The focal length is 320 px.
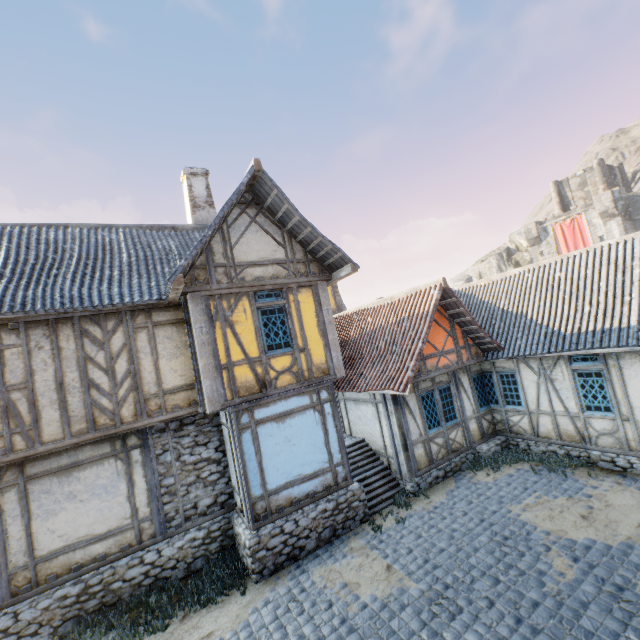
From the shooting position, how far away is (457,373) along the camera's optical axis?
11648mm

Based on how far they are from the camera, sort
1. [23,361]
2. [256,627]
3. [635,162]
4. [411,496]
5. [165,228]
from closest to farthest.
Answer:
[256,627], [23,361], [411,496], [165,228], [635,162]

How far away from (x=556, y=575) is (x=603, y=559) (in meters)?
1.03

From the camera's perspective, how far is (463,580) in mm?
6277

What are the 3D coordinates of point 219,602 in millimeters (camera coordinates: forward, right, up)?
(7008, -2201, -6187)

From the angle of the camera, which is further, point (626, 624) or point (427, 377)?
point (427, 377)

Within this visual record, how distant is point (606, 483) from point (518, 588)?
187 inches

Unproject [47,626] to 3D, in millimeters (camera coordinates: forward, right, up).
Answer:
(6785, -5778, -6499)

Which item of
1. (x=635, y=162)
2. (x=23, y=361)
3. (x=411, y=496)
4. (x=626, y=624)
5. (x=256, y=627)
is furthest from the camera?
(x=635, y=162)

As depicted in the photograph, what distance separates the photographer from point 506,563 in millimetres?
6477

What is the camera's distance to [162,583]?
7836 mm

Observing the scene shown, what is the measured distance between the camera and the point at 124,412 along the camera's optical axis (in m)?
7.73

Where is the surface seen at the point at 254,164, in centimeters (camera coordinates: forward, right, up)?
(814, -167, 396)

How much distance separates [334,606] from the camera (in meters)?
6.28

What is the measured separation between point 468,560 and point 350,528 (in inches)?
119

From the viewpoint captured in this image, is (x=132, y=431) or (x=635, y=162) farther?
(x=635, y=162)

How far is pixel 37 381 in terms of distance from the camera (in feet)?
23.2

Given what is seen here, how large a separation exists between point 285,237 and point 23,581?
32.9 ft

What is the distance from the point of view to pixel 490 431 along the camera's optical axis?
39.3 ft

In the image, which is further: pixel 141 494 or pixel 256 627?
pixel 141 494

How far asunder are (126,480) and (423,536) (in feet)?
24.5

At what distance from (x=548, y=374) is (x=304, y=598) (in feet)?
30.8

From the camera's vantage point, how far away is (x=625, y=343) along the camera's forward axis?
825cm
